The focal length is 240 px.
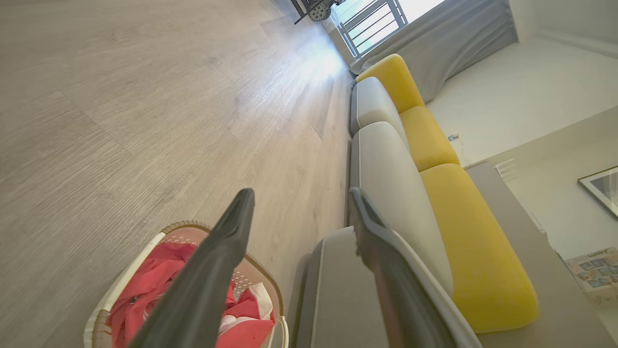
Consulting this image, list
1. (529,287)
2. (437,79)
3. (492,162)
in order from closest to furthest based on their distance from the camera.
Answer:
(529,287), (492,162), (437,79)

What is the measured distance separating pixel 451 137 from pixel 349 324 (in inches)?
101.89

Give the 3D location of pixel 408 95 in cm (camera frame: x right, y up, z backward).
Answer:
(123.3, 84.8, -282.1)

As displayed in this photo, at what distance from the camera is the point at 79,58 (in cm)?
50.7

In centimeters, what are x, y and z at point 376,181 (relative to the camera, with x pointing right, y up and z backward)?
(38.3, -8.0, -128.0)

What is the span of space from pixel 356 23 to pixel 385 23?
0.426 m

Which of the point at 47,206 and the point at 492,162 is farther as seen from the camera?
the point at 492,162

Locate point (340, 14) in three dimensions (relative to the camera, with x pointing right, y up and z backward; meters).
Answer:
(0.497, 2.242, -3.432)

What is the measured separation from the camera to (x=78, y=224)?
1.295 ft

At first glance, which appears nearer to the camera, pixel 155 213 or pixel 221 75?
pixel 155 213

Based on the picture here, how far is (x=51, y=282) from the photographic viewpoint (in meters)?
0.337

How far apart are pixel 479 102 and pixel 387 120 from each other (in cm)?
159.6

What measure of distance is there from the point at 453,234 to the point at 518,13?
333.2cm

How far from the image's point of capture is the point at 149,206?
504mm

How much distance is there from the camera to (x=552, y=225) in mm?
1641

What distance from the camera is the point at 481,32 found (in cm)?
304.1

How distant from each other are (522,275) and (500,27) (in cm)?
340.8

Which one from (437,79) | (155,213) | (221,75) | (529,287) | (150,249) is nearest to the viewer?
(150,249)

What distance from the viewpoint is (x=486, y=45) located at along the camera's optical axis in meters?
3.115

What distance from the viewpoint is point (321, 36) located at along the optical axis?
2.836 meters

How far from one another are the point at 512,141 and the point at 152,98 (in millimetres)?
2672

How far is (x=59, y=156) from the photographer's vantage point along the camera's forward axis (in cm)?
41.1

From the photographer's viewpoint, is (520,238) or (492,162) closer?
(520,238)
